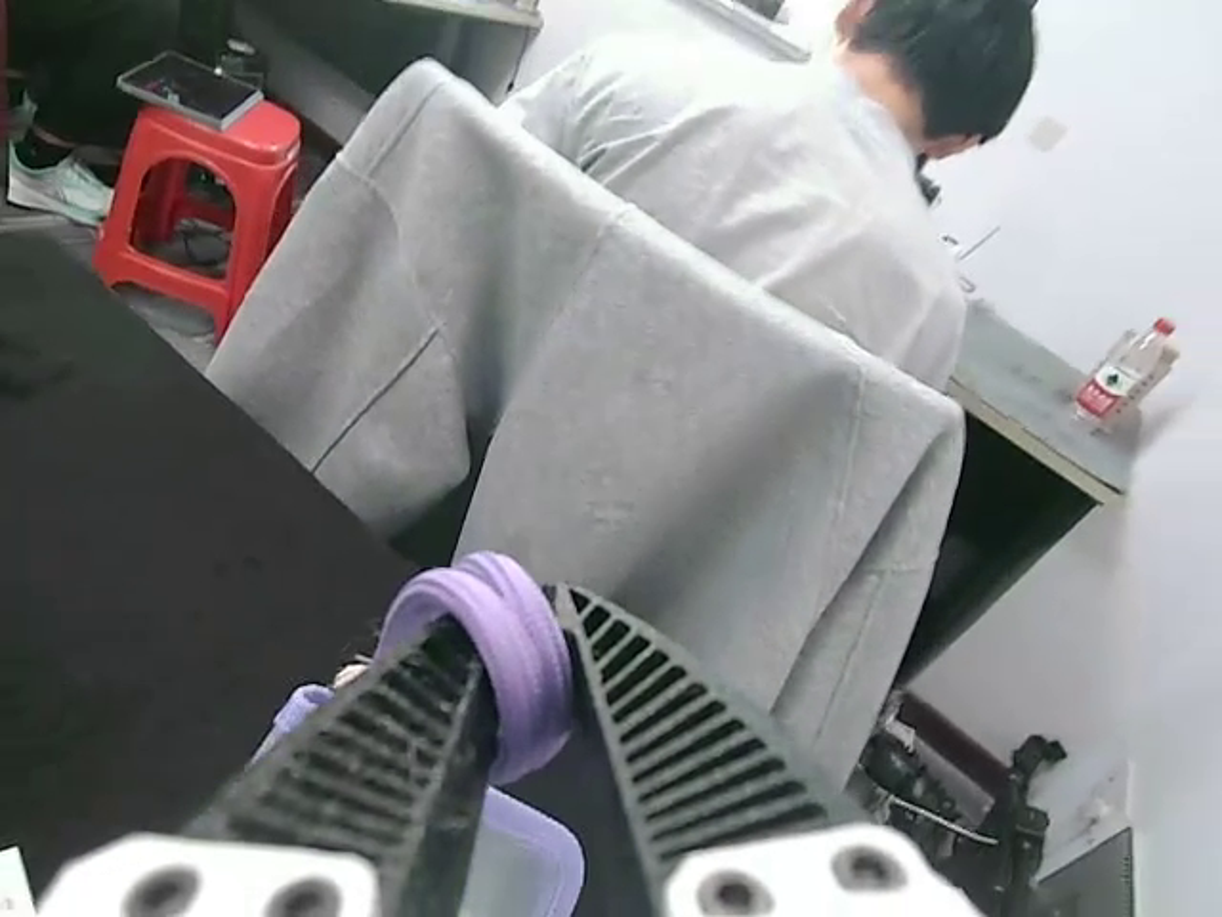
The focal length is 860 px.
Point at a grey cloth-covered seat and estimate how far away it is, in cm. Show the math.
Pixel: (701, 457)
Opposite edges: (293, 222), (911, 627)
Size in the image = √((911 − 293)² + (627 − 222)²) = 739 px
Real size ≈ 52.7 cm
Depth = focal length × real size / size in the image = 860 × 52.7 / 739 = 61.3 cm
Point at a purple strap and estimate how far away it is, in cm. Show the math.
Pixel: (485, 593)
Opposite edges: (418, 577), (566, 740)
Size in the image = √((566 − 418)² + (740 − 577)²) = 220 px
Real size ≈ 3.0 cm
Depth = focal length × real size / size in the image = 860 × 3.0 / 220 = 11.7 cm
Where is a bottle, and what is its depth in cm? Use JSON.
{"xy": [1135, 362], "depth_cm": 158.0}
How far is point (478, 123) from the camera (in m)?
0.560
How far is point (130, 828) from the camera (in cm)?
35.9
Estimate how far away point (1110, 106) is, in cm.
164.8
